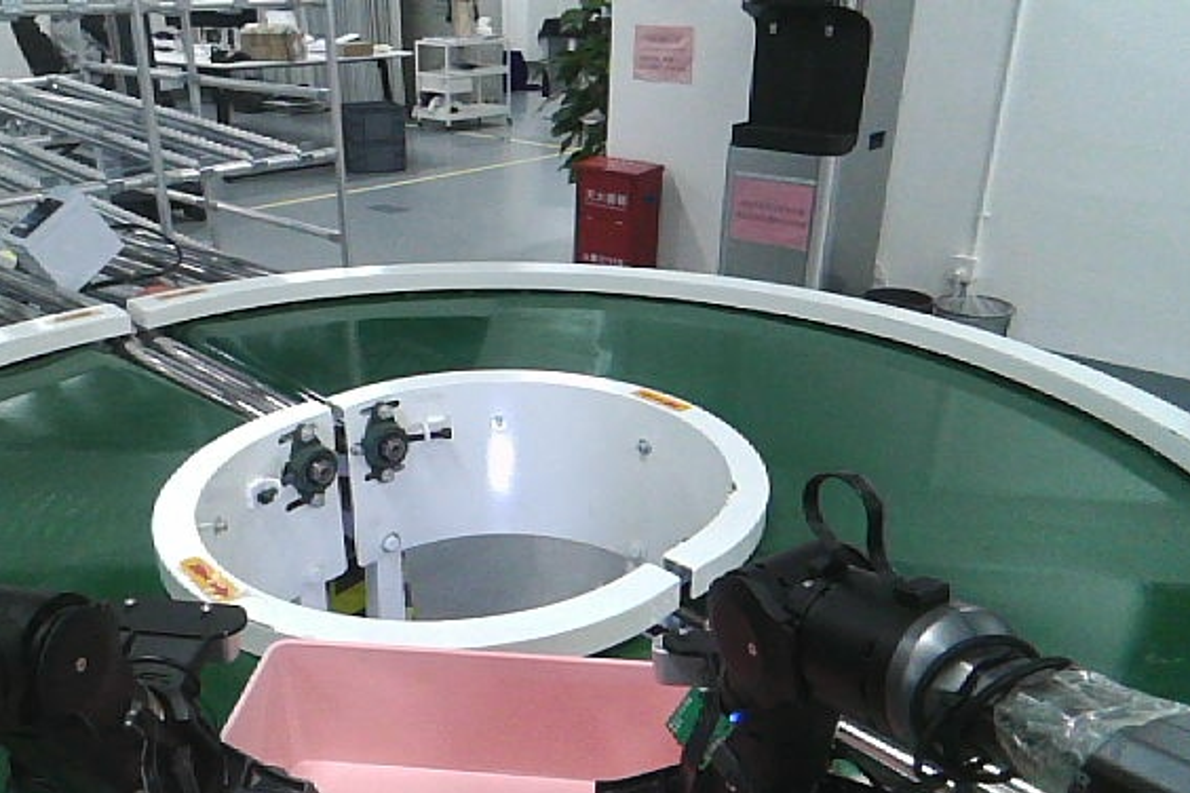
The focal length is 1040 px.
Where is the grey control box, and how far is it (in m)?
(68, 228), 1.966 m
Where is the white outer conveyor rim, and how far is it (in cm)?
(1159, 410), 124.4 cm
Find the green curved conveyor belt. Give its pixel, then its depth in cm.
(1026, 500), 113.5 cm
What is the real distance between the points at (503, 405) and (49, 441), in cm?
56.9
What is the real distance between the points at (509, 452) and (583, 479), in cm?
10.5
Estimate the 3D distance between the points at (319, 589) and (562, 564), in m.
1.163
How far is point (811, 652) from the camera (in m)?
0.397
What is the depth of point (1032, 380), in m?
1.410
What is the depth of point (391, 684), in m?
0.721
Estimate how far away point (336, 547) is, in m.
1.322
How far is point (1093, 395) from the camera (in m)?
1.331
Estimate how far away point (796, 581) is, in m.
0.428
